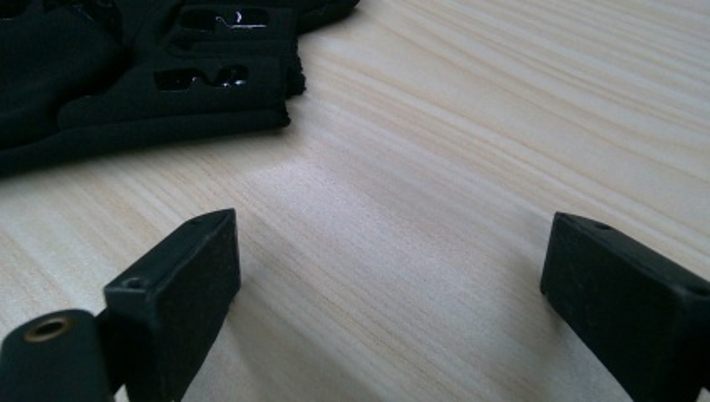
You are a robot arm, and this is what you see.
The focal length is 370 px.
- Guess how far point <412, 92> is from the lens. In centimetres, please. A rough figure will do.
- 14 centimetres
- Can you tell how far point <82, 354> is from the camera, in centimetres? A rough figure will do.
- 5 centimetres
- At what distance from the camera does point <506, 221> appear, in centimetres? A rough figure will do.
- 11 centimetres
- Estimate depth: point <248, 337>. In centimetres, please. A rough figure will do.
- 9 centimetres
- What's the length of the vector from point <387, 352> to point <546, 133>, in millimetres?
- 93 millimetres
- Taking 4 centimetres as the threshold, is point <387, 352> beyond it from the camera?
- Yes
